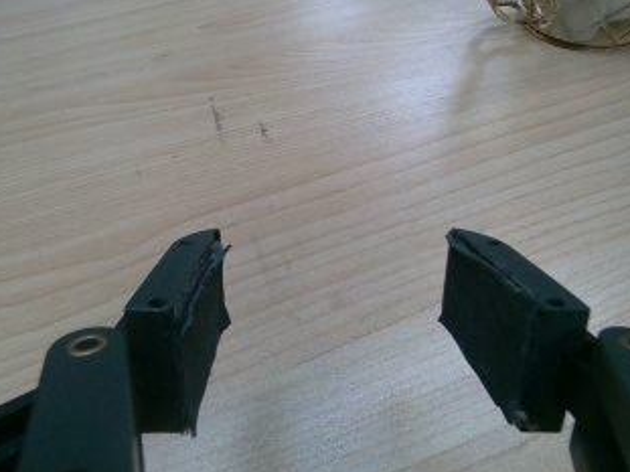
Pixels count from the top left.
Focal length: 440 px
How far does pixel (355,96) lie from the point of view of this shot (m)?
Estimated at 0.232 metres.
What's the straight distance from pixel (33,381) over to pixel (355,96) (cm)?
Around 19.1 centimetres.
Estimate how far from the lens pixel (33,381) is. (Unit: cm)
About 14.3 centimetres.
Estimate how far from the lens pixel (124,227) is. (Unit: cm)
Its depth is about 18.3 centimetres.
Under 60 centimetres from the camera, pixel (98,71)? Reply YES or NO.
YES
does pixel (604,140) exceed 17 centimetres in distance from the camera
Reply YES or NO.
YES
